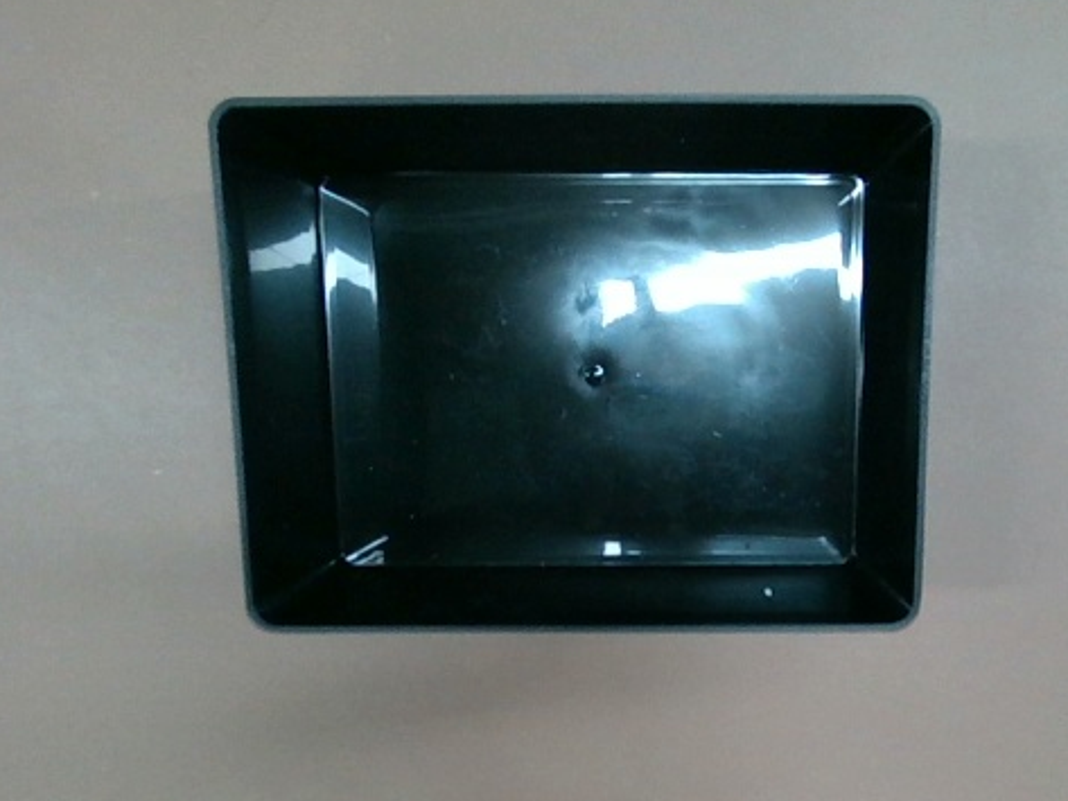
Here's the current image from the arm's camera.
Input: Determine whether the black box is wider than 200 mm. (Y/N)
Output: Y
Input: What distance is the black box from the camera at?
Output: 441 mm
